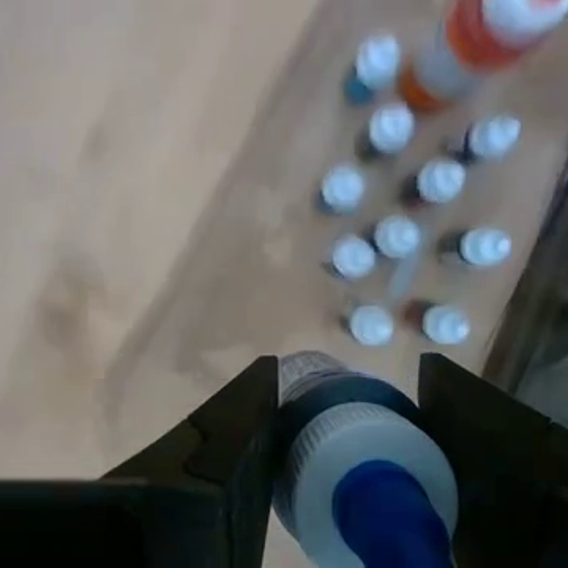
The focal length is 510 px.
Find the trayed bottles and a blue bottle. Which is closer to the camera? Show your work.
Trayed bottles: at (396, 237), depth ≈ 26.0 cm
Blue bottle: at (358, 480), depth ≈ 7.2 cm
Depths: 7.2 < 26.0
Answer: blue bottle
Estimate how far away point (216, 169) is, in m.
0.261
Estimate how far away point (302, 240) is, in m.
0.269
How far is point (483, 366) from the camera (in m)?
0.288
